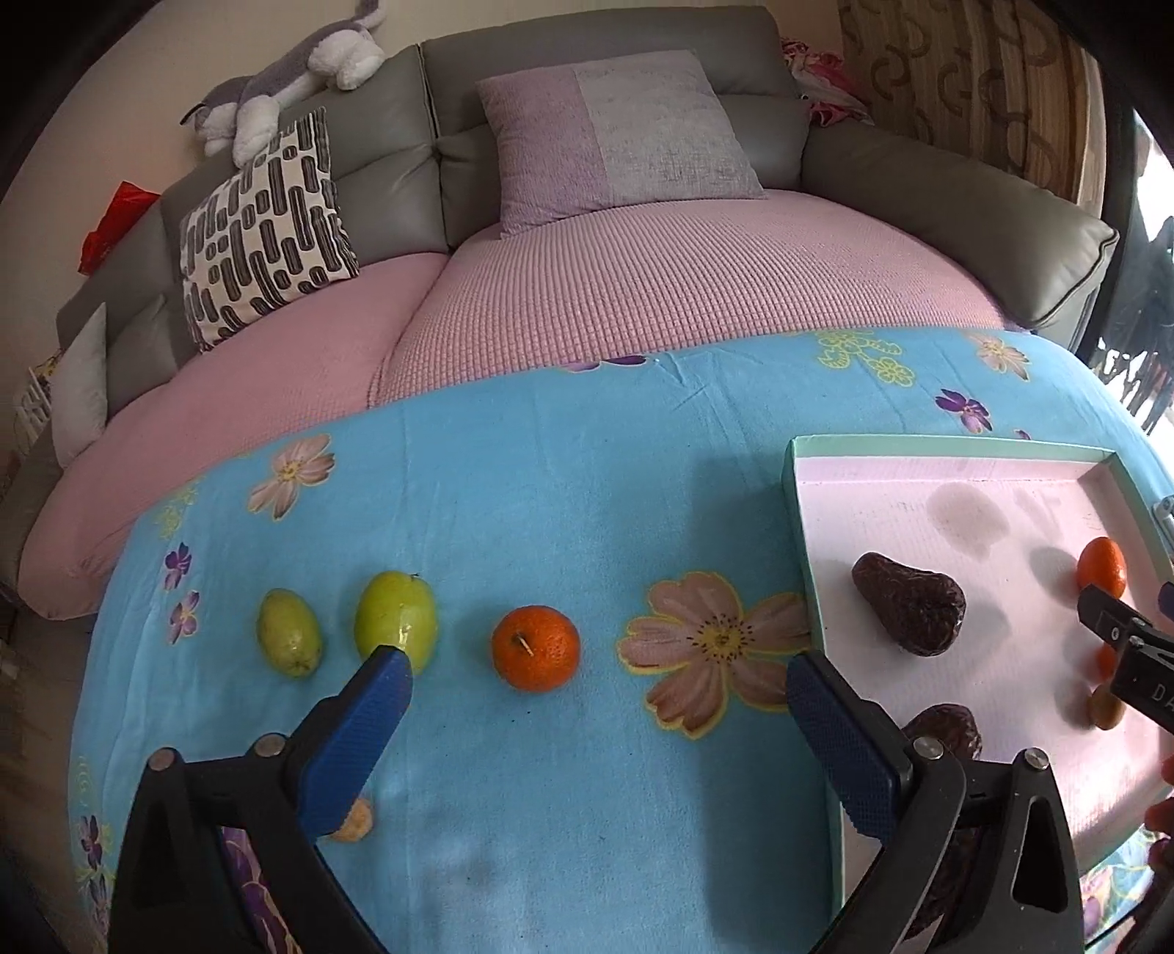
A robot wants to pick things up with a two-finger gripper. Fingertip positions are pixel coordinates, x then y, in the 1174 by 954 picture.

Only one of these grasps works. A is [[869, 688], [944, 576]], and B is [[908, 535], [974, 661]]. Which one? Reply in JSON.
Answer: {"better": "A", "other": "slips"}

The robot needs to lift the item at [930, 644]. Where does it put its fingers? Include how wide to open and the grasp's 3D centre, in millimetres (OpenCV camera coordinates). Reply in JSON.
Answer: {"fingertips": [[873, 544], [930, 682]], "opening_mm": 69, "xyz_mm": [131, 40, 157]}

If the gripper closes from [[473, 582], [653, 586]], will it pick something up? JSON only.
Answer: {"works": false, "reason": "misses"}

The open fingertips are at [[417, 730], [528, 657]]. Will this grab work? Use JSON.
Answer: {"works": false, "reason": "finger_hits_object"}

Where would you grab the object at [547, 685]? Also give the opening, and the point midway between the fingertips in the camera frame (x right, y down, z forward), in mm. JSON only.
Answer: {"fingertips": [[483, 693], [594, 611]], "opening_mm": 58, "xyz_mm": [-23, 55, 177]}

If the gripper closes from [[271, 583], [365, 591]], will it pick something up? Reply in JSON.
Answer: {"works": false, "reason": "slips"}

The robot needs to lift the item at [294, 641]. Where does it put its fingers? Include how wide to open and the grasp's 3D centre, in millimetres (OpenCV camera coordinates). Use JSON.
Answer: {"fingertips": [[252, 641], [351, 636]], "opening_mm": 77, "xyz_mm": [-157, 64, 193]}

